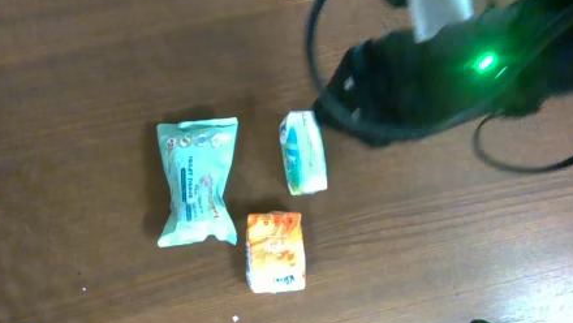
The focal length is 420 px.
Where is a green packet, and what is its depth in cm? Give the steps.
Pixel: (195, 143)
Endpoints: (197, 121), (197, 241)
Span in the image = 241 - 121 = 120 px
Physical span ~ 11.5 cm
Distance from the camera = focal length * physical span / span in the image = 420 * 11.5 / 120 = 40.2 cm
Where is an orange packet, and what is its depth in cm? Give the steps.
Pixel: (276, 275)
Endpoints: (276, 212), (276, 292)
Span in the image = 292 - 212 = 80 px
Physical span ~ 7.6 cm
Distance from the camera = focal length * physical span / span in the image = 420 * 7.6 / 80 = 39.9 cm
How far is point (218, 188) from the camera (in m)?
0.398
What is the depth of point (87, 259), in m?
0.418
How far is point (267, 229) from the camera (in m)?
0.405
